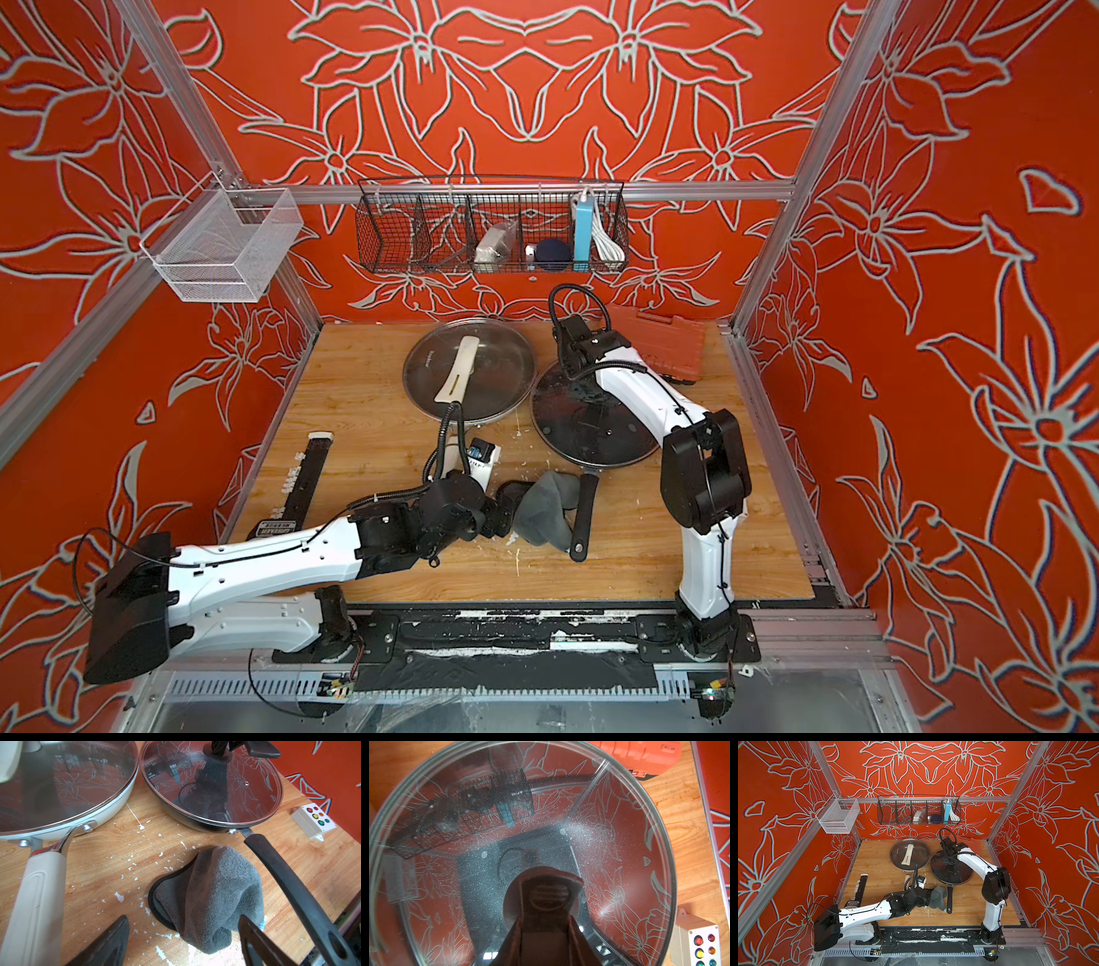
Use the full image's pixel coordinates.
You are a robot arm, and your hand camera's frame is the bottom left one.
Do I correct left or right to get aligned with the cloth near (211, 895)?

right

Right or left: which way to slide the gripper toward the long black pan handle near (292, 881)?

right

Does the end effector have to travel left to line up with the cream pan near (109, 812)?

yes

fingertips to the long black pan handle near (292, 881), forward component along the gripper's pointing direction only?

6.4 centimeters

